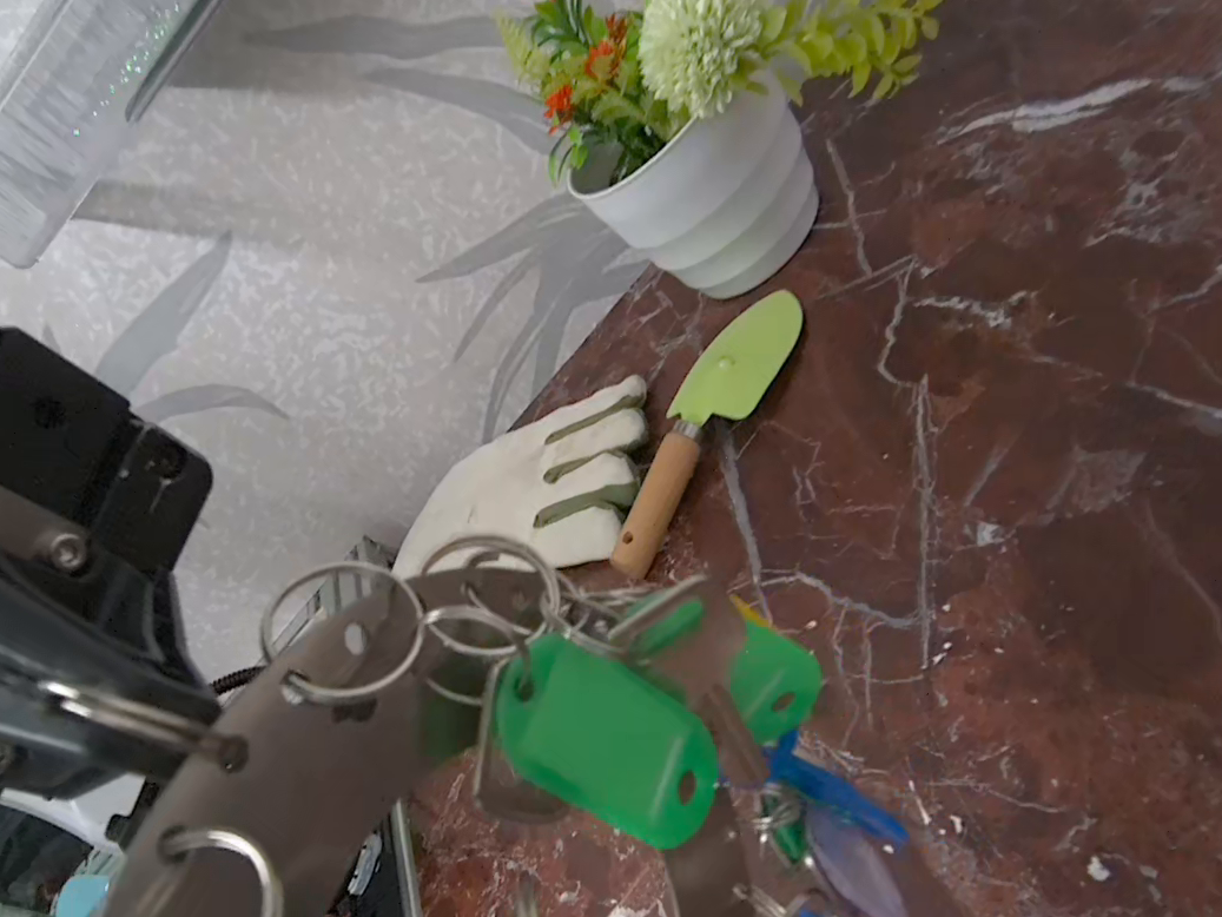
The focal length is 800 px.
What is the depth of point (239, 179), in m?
0.600
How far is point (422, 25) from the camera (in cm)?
57.8
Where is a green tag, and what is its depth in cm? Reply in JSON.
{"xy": [649, 741], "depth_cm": 11.5}
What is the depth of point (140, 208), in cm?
59.4
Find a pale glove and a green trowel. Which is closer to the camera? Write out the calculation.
Pale glove: at (547, 486), depth ≈ 55.1 cm
Green trowel: at (744, 358), depth ≈ 47.1 cm
Compare the depths: 47.1 < 55.1
Closer: green trowel
